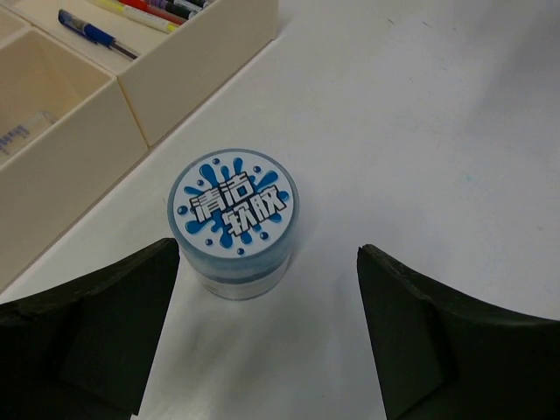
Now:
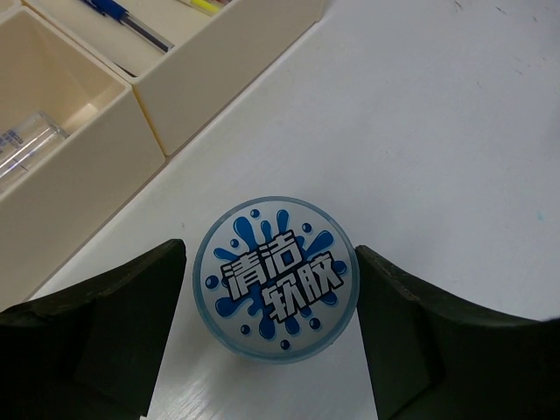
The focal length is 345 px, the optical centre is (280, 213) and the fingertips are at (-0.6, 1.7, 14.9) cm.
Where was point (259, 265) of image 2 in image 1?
[220, 197]
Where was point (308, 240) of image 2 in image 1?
[258, 177]
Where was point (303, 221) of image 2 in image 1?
[254, 165]
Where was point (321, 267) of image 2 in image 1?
[269, 196]
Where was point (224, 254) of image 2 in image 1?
[192, 190]
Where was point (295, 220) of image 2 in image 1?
[247, 164]
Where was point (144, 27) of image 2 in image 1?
[129, 49]
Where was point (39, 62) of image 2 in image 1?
[43, 71]
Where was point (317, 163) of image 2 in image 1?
[279, 146]
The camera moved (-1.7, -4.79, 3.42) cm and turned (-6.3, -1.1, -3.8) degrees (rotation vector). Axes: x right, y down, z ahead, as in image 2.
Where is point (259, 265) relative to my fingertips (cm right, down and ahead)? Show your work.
Same point in image 1: (220, 197)
Lens distortion: small
Corrected for the turn = (220, 197) rotated by (6.3, 1.1, 3.8) degrees = (229, 155)
Shift in y = 155 - 265 = -110 px
Pixels from centre = 155 - 213 = -58 px
Depth = (focal length * move down - pixels from centre * move ahead) / shift = (345 * (-4.79) - (-58) * 3.42) / (-110) = (-1652.55 - (-198.36)) / (-110) = -1454.19 / (-110) = 13.2 cm
Right of the camera = (x - centre x) * depth / focal length = (259 - 280) * 13.2 / 345 = -0.8 cm
Down from the camera = (y - centre y) * depth / focal length = (265 - 213) * 13.2 / 345 = 2.0 cm
From the fingertips = (right, down, depth) - fingertips = (-0.8, 2.0, 13.2) - (-0.6, 1.7, 14.9) = (-0.2, 0.3, -1.7) cm
Would the fingertips close on that exact spot? maybe
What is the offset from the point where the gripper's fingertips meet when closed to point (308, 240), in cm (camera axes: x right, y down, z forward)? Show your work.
Same point in image 1: (258, 177)
Lens distortion: small
Corrected for the turn = (258, 177) rotated by (6.3, 1.1, 3.8) degrees = (268, 137)
Shift in y = 137 - 240 = -103 px
Pixels from centre = 137 - 213 = -76 px
Depth = (focal length * move down - pixels from centre * move ahead) / shift = (345 * (-4.79) - (-76) * 3.42) / (-103) = (-1652.55 - (-259.92)) / (-103) = -1392.63 / (-103) = 13.5 cm
Right of the camera = (x - centre x) * depth / focal length = (308 - 280) * 13.5 / 345 = 1.1 cm
Down from the camera = (y - centre y) * depth / focal length = (240 - 213) * 13.5 / 345 = 1.1 cm
From the fingertips = (right, down, depth) - fingertips = (1.1, 1.1, 13.5) - (-0.6, 1.7, 14.9) = (1.7, -0.6, -1.4) cm
Would the fingertips close on that exact spot? maybe
